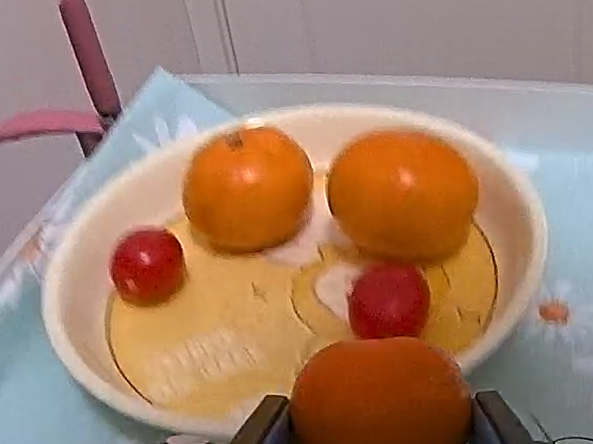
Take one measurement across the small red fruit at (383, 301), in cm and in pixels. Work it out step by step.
Actual size ~ 2.9 cm
Edges: (348, 301), (429, 301)
Size in the image = 429 - 348 = 81 px
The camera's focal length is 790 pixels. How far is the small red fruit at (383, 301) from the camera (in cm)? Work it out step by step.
Depth = focal length * actual size / size in the image = 790 * 2.9 / 81 = 28.3 cm
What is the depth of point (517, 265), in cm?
30.0
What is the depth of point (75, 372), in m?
0.253
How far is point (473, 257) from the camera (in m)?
0.326
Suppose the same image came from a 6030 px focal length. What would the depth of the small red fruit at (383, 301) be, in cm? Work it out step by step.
Depth = focal length * actual size / size in the image = 6030 * 2.9 / 81 = 215.9 cm
